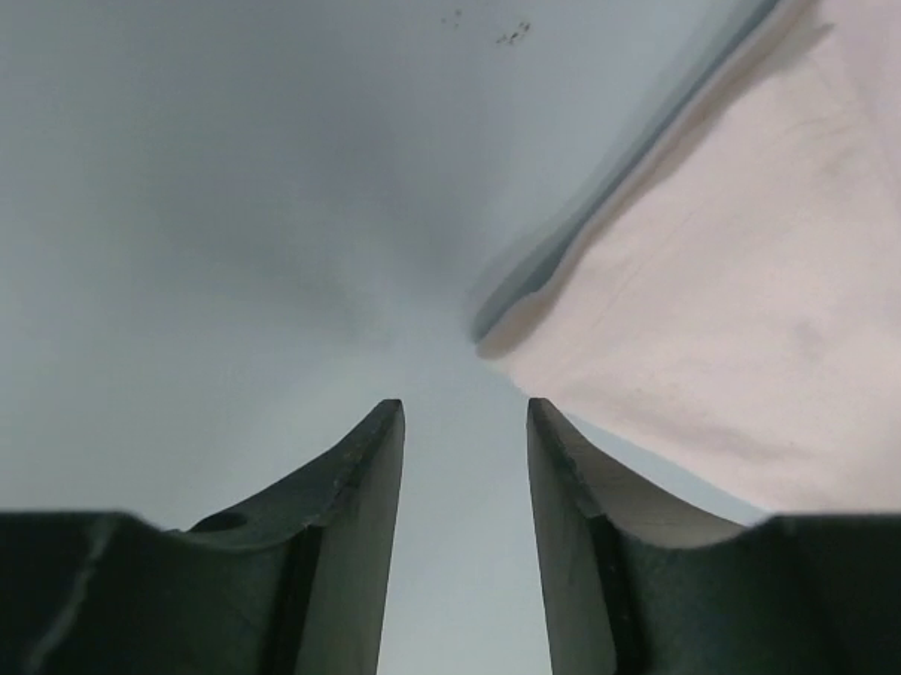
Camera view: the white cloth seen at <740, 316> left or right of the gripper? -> right
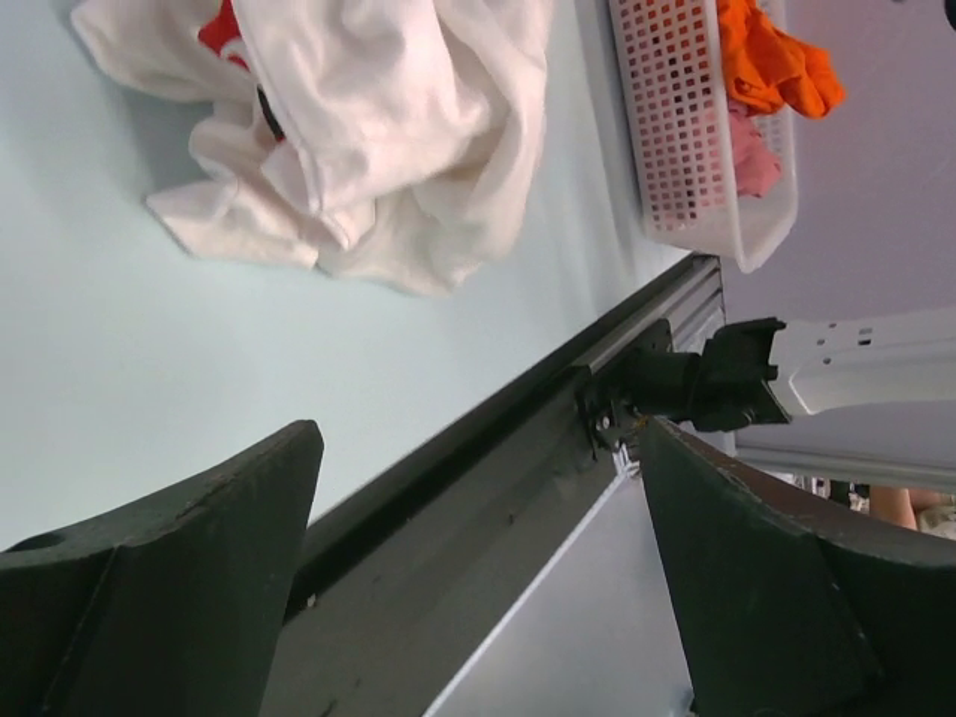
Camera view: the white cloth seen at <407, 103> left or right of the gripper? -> left
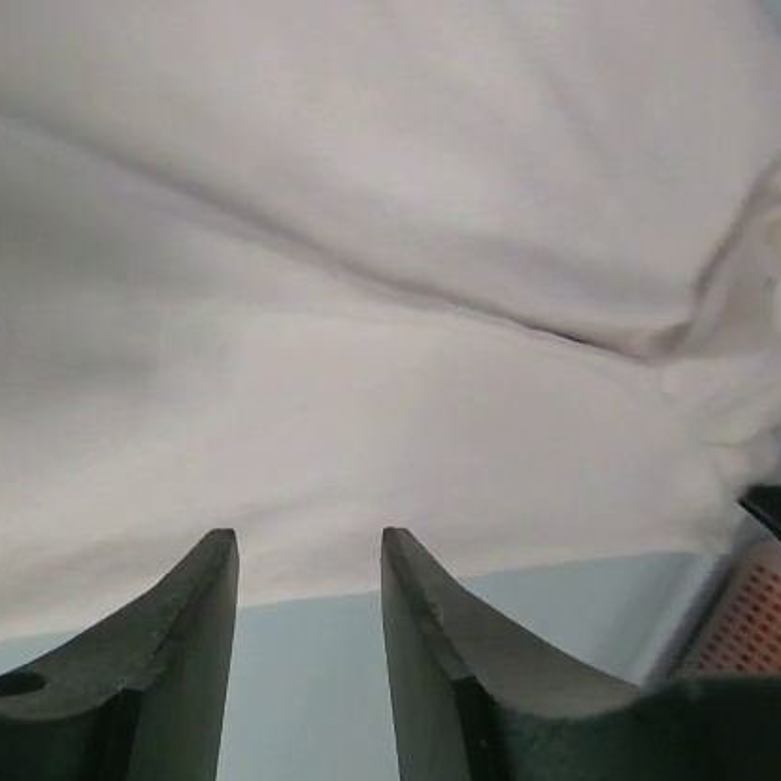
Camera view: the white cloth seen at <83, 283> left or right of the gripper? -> left
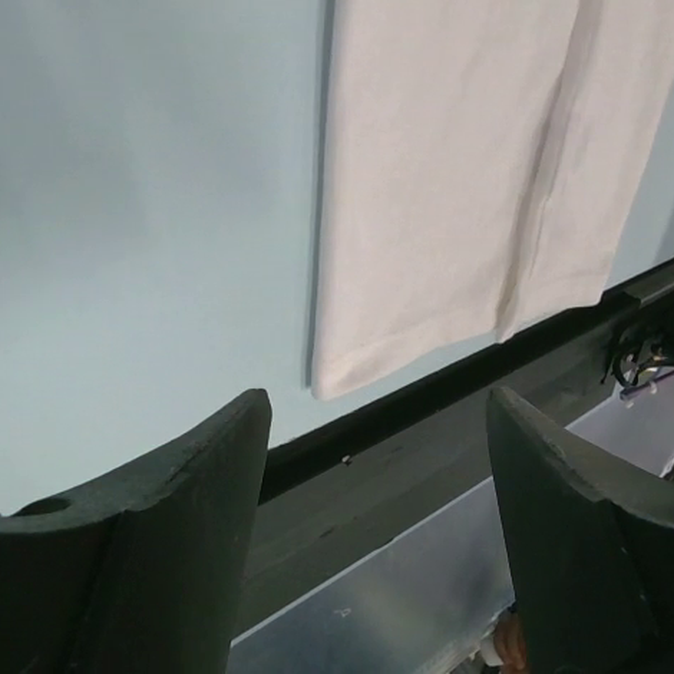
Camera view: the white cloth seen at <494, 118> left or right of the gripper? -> right
